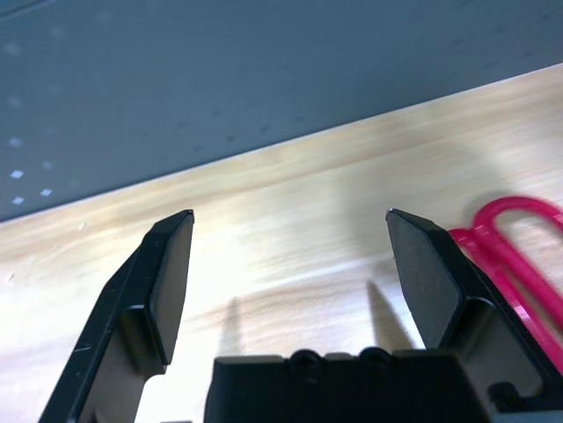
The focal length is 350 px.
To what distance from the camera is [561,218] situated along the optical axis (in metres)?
0.179

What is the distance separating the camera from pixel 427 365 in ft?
0.203

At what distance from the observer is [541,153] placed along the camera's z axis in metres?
0.207

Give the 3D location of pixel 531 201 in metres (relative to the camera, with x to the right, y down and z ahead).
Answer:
(0.136, -0.007, 0.186)

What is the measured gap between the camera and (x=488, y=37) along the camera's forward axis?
7.84 inches

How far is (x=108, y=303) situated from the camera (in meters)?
0.079

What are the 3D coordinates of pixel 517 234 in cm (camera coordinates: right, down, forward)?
(13.0, 1.2, 19.0)

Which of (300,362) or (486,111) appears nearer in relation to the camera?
(300,362)

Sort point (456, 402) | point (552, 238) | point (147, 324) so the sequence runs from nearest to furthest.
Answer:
point (456, 402)
point (147, 324)
point (552, 238)

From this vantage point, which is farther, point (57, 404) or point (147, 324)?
point (147, 324)

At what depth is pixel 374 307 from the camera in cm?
19.1

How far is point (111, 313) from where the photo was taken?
0.251 feet

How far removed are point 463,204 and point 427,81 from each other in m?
0.082

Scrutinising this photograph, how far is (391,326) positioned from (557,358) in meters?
0.071

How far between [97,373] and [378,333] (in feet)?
0.497

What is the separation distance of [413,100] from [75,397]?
246 millimetres

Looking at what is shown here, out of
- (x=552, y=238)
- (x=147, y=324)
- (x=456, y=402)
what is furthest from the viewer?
(x=552, y=238)

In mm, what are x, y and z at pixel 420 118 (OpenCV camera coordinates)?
(95, -65, 236)

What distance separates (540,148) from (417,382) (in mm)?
212

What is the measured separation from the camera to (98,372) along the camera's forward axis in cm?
6.5

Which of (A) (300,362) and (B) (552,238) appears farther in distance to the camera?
(B) (552,238)

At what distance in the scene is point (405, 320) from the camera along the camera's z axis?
184mm

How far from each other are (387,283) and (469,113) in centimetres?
12.9
